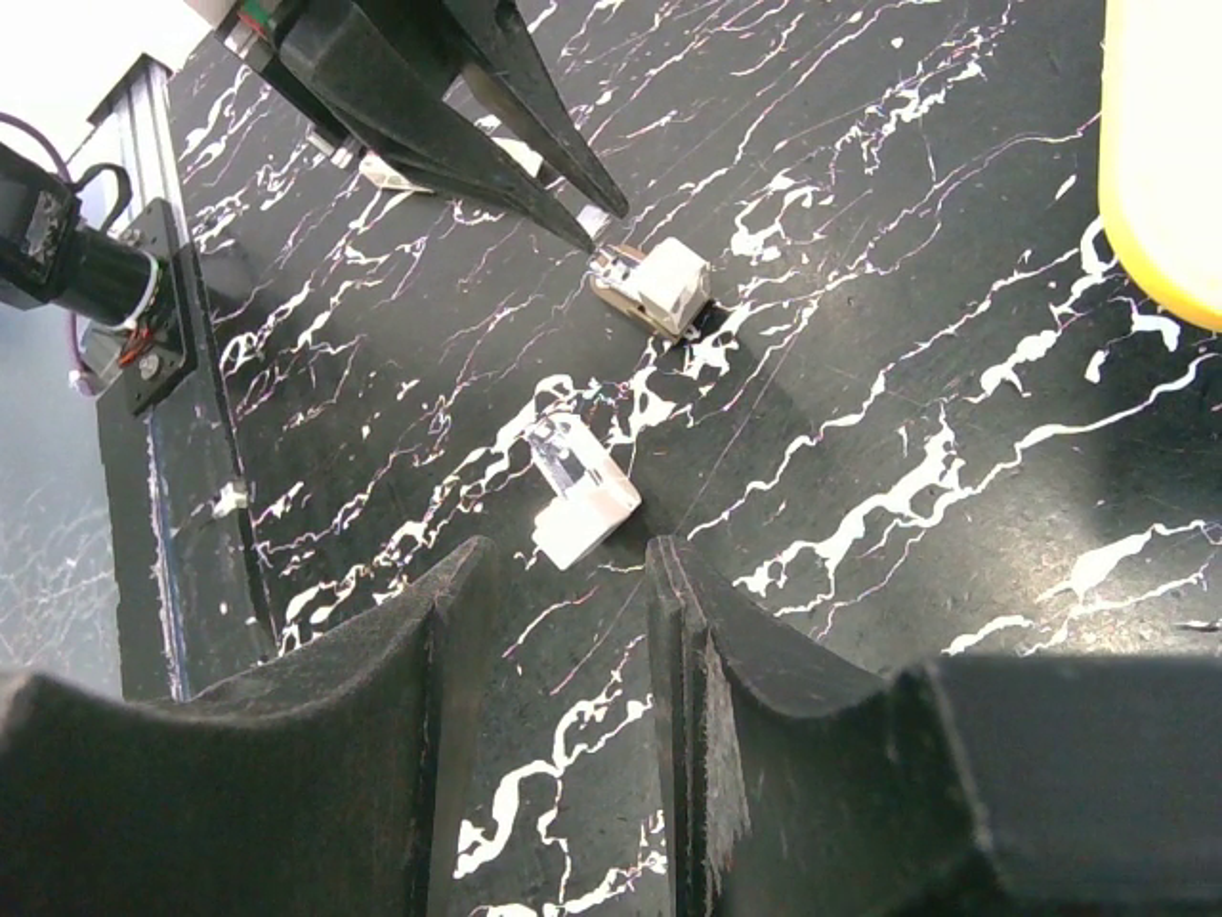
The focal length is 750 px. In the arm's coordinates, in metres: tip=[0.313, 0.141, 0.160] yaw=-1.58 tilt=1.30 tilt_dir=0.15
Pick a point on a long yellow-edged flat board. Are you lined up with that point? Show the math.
Long yellow-edged flat board: pixel (1169, 155)
Spot straight below the gripper: (782, 640)
Gap right in the image ≈ 0.112 m
Gap up in the image ≈ 0.049 m
Image right, in the arm's axes = (cos(yaw), sin(yaw)) = (cos(-1.58), sin(-1.58)) = (-0.009, -1.000)
Image up, in the arm's axes = (-sin(yaw), cos(yaw)) = (1.000, -0.009)
Move = gap right × image right + gap up × image up = 0.112 × (-0.009, -1.000) + 0.049 × (1.000, -0.009) = (0.048, -0.112) m
Goal = tip + move = (0.313, 0.141) + (0.048, -0.112) = (0.361, 0.029) m
Length of the move = √(0.048² + (-0.112)²) = 0.122 m
Lined up (within 0.02 m)? 0.122 ≥ 0.02, so no
